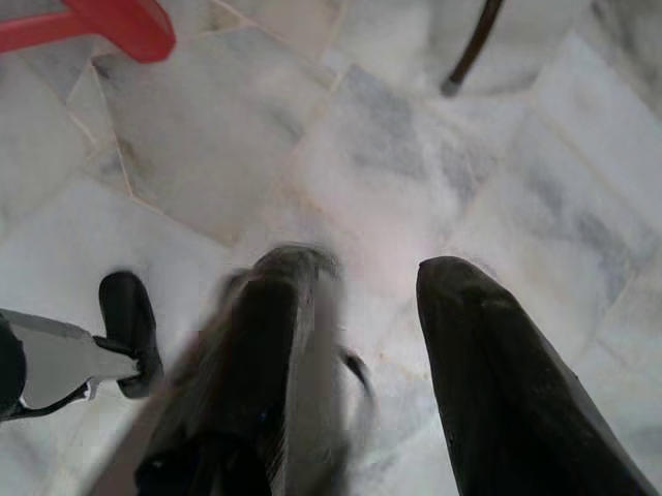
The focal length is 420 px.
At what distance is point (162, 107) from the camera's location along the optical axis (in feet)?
2.006

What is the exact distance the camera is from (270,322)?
0.211 ft

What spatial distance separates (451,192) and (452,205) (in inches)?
0.75

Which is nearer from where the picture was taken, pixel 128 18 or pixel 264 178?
pixel 128 18

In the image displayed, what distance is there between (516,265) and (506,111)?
0.779ft

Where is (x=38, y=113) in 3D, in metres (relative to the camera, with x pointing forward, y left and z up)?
(0.605, 0.423, 0.192)

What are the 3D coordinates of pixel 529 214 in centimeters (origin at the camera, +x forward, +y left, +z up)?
(64.5, -31.1, 4.7)

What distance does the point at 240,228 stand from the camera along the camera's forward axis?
24.76 inches

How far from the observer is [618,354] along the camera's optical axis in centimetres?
67.4

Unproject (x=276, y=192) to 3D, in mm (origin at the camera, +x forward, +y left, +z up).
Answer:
(628, 79, 78)

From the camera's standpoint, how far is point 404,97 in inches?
24.54

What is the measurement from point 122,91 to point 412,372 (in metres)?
0.610

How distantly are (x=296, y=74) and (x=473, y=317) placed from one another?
0.611 meters

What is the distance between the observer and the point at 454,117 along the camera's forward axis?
2.058ft

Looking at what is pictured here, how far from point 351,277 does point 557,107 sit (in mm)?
408

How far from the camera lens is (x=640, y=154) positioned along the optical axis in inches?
25.32

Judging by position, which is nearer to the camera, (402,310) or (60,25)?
(60,25)

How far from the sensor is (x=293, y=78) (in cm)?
61.6

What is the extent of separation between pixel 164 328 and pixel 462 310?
0.638 meters

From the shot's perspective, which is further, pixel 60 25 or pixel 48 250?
pixel 48 250

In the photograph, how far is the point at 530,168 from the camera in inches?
25.13
